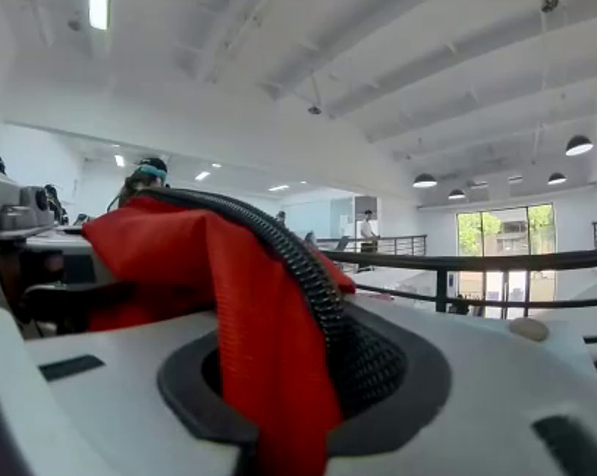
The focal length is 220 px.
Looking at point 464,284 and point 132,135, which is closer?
point 132,135

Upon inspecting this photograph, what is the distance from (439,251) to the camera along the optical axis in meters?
7.533

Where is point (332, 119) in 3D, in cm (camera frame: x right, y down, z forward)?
(77.3, -268.5, 451.2)

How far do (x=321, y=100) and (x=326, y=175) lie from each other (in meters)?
1.620

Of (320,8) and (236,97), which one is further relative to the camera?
(236,97)

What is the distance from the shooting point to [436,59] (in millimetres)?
2395

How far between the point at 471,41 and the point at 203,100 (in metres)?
4.293

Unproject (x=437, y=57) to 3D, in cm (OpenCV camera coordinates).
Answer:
(223.4, -271.9, 235.2)

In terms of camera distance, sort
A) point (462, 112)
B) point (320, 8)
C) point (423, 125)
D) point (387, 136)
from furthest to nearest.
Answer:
point (387, 136)
point (423, 125)
point (462, 112)
point (320, 8)

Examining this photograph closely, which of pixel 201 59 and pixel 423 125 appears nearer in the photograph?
pixel 201 59

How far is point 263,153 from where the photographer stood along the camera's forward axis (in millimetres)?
3732

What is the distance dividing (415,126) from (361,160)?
1.602 metres

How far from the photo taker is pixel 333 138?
4.658m

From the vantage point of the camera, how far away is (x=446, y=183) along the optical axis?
21.422 feet

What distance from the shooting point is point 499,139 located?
392.8cm

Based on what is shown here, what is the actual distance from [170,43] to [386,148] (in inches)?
226.46

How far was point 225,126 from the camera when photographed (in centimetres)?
321.4

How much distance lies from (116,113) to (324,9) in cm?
310.5

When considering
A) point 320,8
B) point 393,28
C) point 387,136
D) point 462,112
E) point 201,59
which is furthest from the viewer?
point 387,136

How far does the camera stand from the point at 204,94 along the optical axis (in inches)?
113.34

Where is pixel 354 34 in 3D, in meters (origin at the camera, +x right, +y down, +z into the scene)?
(0.711, -2.544, 1.999)

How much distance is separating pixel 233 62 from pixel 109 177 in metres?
6.400

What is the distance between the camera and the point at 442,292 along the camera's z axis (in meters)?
1.145
